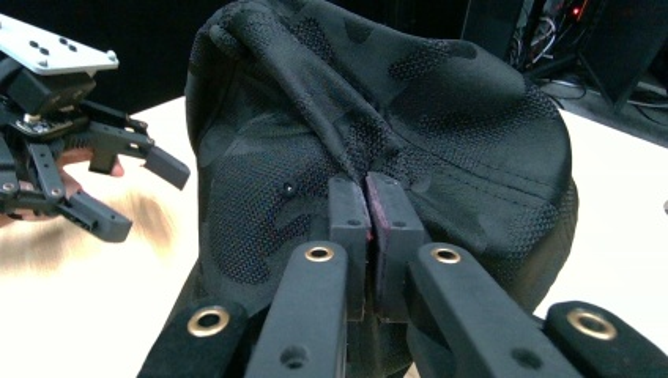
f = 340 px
What's the depth of the surface at [599, 189] in this frame? Answer in m. Answer in a sentence. Its depth is about 0.325m.
Between the surface at [161, 163] and the surface at [74, 49], what's the distance? Answer in m. Tell me briefly. 0.099m or so.
Distance from the surface at [550, 196] to the surface at [599, 189]? Answer in m. Tell me briefly. Around 0.296m.
Tell me the distance from the viewpoint to the surface at [333, 87]. Answer in m. Tell me briefly. About 0.133m from the camera.
Need depth of the surface at [550, 196] from the camera. Answer in m. Tell me briefly. Estimated at 0.100m.
Say the depth of the surface at [74, 49]. Answer in m. Tell me briefly. Looks like 0.240m.
Distance from the surface at [123, 282] to the surface at [333, 87]? Answer in m. Tell me briefly. Best guess: 0.262m.
